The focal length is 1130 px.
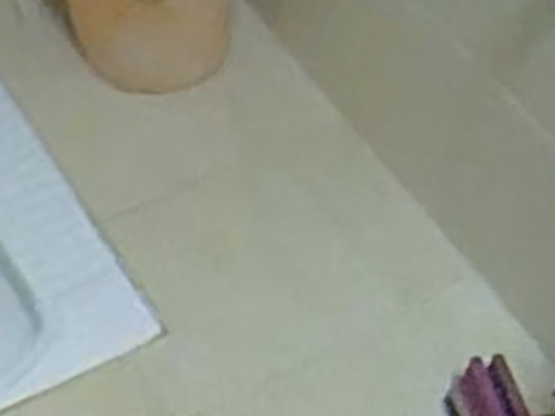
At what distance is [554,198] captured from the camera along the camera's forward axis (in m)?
1.215

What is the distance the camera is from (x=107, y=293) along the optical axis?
1.324 metres

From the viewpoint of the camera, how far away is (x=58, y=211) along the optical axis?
138.8 centimetres

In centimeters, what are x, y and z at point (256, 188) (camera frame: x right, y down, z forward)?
(-2.5, -2.4, 141.8)

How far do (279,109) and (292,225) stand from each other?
155mm

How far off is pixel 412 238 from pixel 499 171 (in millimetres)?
160

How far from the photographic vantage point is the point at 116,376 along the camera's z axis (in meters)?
1.257

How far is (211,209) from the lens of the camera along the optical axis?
141.6 cm

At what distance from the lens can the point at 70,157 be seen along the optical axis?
1.504 metres

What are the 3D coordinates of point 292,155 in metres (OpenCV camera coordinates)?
(0.021, -0.066, 1.430)

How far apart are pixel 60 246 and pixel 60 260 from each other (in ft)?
0.060

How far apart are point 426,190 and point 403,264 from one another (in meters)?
0.093

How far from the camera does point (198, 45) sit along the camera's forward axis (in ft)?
4.850

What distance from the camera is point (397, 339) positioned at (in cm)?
131.0

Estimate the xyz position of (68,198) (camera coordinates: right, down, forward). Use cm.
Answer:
(-24.7, -1.1, 139.0)

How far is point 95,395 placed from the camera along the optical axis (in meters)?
1.244
